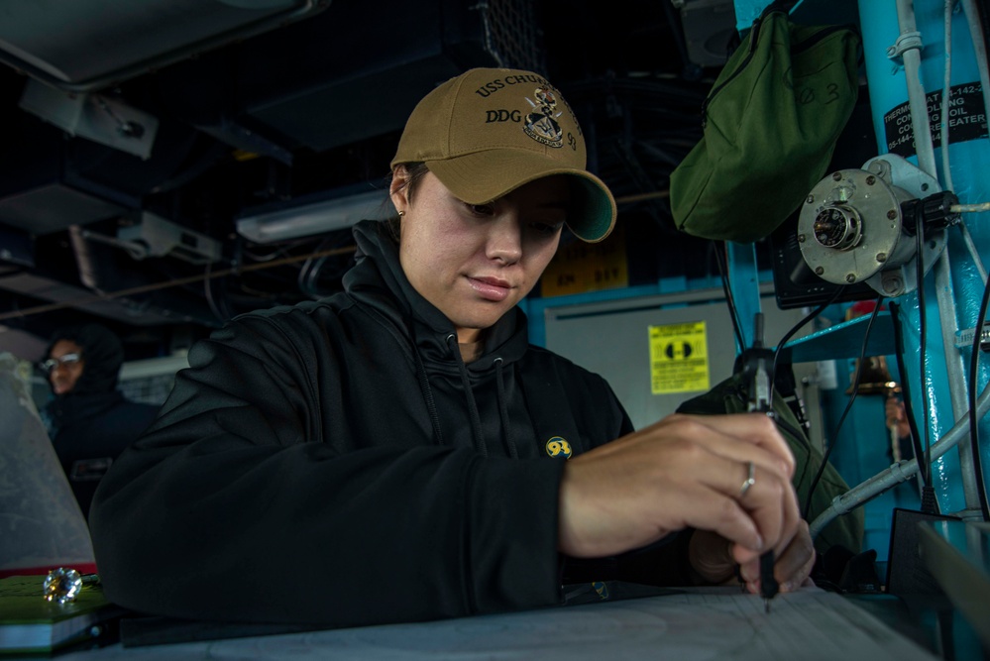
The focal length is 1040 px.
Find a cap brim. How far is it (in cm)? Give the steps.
Pixel: (521, 171)
Endpoints: (426, 162), (614, 209)
Apparent size = √((614 - 426)² + (209 - 162)²) = 194 px
Actual size ≈ 20.9 cm
Depth = focal length × actual size / apparent size = 1040 × 20.9 / 194 = 112.0 cm
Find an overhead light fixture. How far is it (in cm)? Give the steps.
Pixel: (316, 217)
Endpoints: (237, 231), (389, 203)
Apparent size = √((389 - 237)² + (231 - 203)²) = 155 px
Actual size ≈ 42.1 cm
Depth = focal length × actual size / apparent size = 1040 × 42.1 / 155 = 282.5 cm
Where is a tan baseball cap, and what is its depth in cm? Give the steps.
Pixel: (504, 142)
Endpoints: (417, 104), (613, 199)
Apparent size = √((613 - 417)² + (199 - 104)²) = 218 px
Actual size ≈ 24.3 cm
Depth = focal length × actual size / apparent size = 1040 × 24.3 / 218 = 115.9 cm
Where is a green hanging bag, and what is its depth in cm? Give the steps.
Pixel: (767, 129)
Endpoints: (704, 236), (826, 26)
Apparent size = √((826 - 704)² + (236 - 26)²) = 243 px
Actual size ≈ 30.3 cm
Depth = focal length × actual size / apparent size = 1040 × 30.3 / 243 = 129.7 cm
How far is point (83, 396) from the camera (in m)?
2.846
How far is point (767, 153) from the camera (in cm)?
125.9
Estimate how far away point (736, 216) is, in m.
1.355
